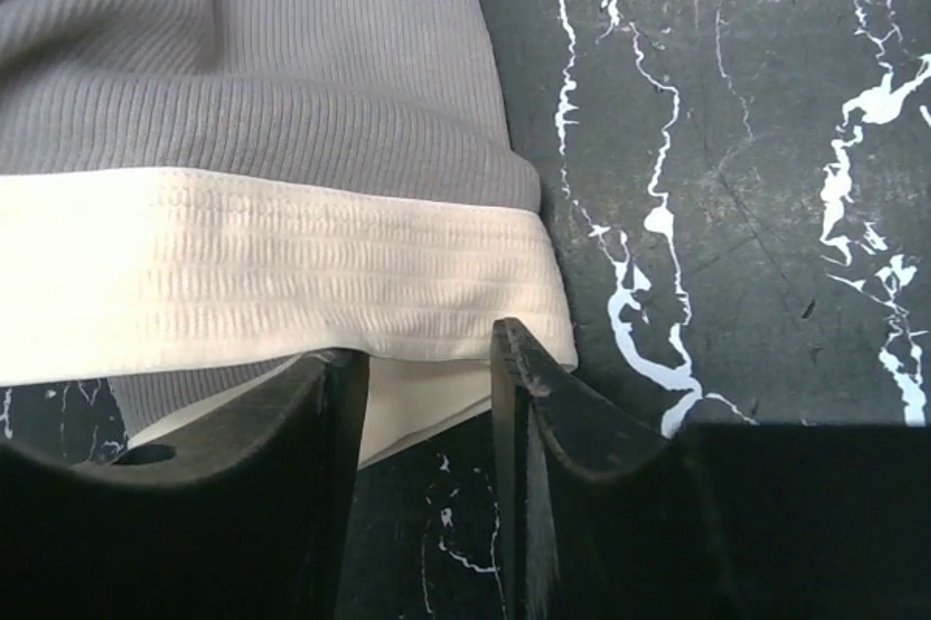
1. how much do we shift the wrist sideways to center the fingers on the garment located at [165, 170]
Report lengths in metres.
left by 0.052 m
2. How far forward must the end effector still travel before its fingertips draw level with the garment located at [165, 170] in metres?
0.019 m
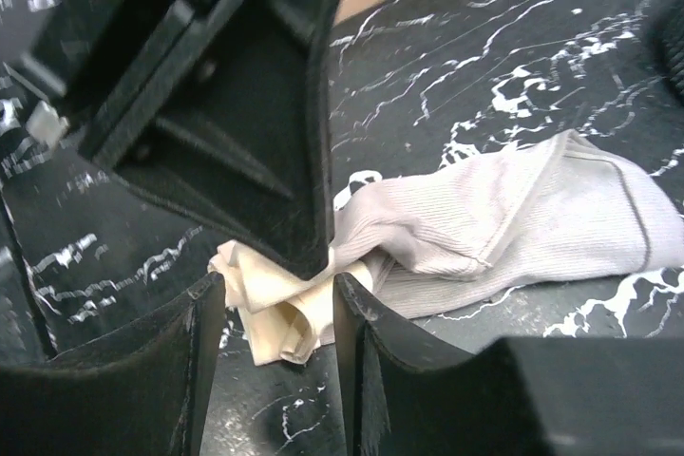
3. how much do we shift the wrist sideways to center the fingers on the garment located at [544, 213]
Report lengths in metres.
right by 0.142 m
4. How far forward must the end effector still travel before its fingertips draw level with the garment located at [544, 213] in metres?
0.066 m
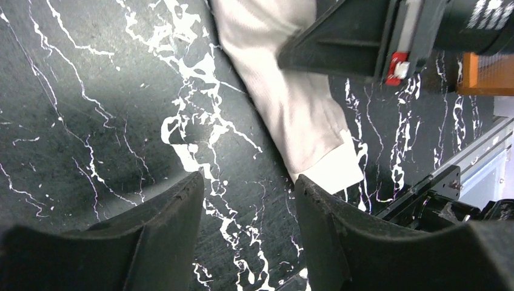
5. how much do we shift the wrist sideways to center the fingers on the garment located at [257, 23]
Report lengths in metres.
right by 0.007 m
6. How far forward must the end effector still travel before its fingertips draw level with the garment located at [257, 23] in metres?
0.121 m
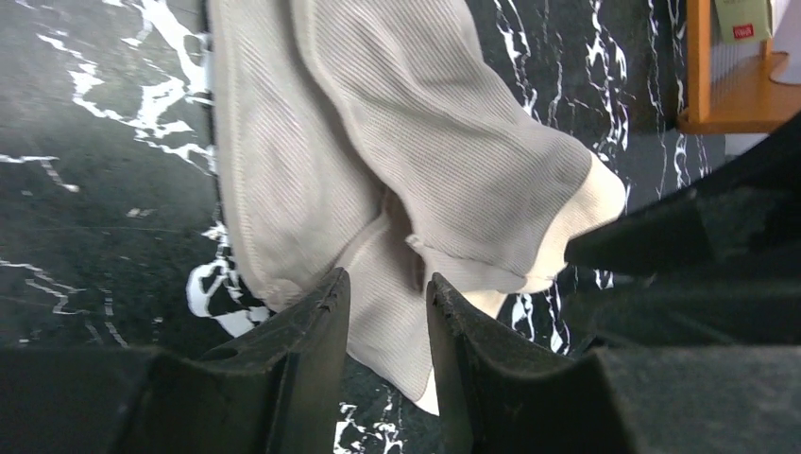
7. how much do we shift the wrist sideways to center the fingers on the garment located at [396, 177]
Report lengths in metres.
right by 0.004 m
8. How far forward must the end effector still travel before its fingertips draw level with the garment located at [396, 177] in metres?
0.051 m
